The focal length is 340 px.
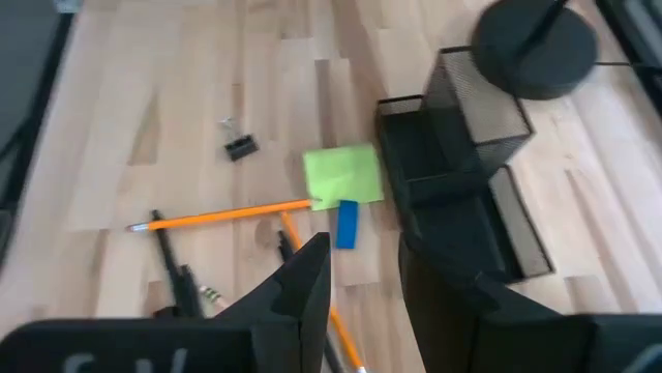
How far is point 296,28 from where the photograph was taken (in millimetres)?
449

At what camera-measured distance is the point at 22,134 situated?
37.5cm

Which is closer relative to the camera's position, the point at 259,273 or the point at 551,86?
the point at 259,273

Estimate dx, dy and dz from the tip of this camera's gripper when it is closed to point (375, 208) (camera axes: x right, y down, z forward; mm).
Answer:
(29, 3, 240)

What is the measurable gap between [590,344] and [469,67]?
30.8cm

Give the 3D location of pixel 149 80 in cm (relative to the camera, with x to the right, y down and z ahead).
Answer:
(-23.1, -13.2, 41.0)

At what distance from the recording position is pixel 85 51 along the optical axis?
42.6 centimetres

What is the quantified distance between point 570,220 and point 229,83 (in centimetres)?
41.4

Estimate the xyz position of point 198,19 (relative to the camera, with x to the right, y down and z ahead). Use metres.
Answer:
(-0.189, -0.229, 0.453)

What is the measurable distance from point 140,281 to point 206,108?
201mm

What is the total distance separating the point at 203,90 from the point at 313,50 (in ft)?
0.49

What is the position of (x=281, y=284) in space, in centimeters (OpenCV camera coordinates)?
(-1.2, 2.0, 7.0)

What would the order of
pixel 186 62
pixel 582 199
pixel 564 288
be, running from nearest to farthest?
pixel 564 288, pixel 582 199, pixel 186 62

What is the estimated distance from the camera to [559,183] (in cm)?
36.5

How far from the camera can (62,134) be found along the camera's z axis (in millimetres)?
377

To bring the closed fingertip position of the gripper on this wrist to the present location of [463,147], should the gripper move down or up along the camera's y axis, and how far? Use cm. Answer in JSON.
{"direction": "up", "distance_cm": 5.4}

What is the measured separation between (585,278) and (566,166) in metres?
0.12

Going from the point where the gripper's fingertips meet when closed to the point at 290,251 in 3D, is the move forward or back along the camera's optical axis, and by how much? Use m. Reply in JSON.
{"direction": "forward", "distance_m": 0.216}

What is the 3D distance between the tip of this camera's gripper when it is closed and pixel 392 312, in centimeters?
22.5

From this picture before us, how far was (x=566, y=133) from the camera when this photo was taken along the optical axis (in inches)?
15.39

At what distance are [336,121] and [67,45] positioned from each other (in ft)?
1.20

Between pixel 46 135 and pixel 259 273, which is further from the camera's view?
pixel 46 135

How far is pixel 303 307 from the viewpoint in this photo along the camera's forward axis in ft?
0.20

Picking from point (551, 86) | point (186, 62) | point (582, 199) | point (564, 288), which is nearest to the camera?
point (564, 288)

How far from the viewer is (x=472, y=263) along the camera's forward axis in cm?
32.6

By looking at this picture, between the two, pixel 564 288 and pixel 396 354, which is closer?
pixel 396 354

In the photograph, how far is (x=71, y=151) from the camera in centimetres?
36.8
